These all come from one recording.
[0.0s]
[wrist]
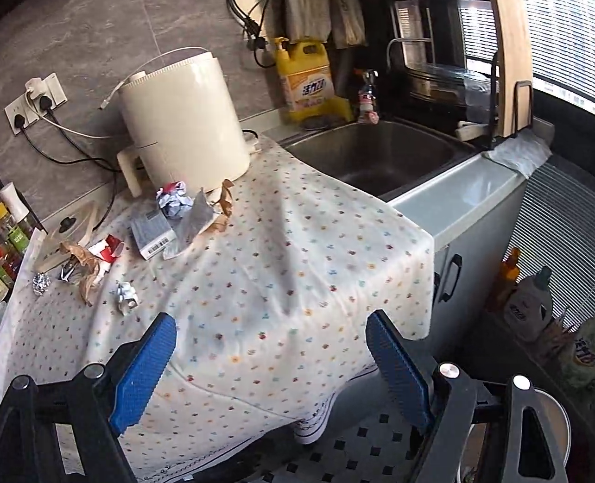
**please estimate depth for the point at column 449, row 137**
527 mm

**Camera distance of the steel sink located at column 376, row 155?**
706 mm

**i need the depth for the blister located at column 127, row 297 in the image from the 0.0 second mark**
317 mm

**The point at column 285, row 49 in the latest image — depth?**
614 mm

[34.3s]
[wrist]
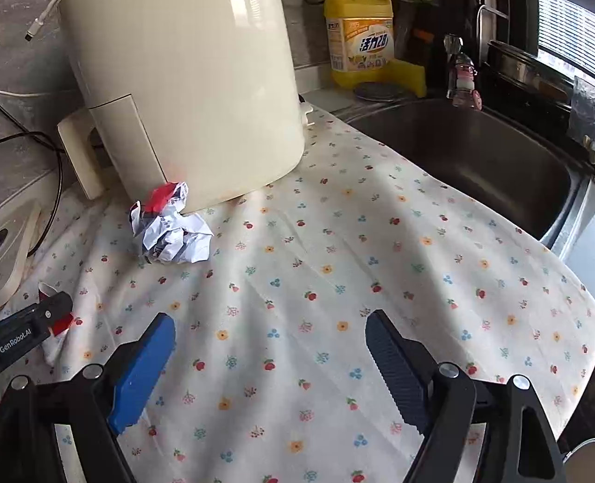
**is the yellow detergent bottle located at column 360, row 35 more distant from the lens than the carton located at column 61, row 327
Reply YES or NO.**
YES

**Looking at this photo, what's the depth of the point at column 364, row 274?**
202 mm

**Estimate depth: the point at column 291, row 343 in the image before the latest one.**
288 mm

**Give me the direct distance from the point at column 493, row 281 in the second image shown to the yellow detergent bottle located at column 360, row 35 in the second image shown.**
448 mm

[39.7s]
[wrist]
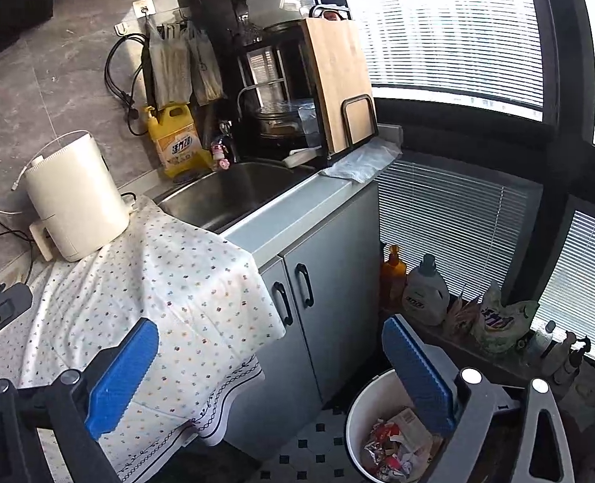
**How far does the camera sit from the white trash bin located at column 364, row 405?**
468 mm

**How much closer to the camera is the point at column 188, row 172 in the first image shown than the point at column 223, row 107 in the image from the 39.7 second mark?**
365 mm

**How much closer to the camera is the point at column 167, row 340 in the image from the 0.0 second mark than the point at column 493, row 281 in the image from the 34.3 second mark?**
69 mm

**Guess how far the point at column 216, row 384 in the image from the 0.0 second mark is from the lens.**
268 mm

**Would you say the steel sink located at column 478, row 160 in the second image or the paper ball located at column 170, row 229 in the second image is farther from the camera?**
the steel sink

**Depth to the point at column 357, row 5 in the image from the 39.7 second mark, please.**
560 mm

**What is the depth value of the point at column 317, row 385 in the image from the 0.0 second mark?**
338 mm

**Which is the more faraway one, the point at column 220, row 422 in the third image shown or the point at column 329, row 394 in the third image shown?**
the point at column 329, row 394 in the third image shown

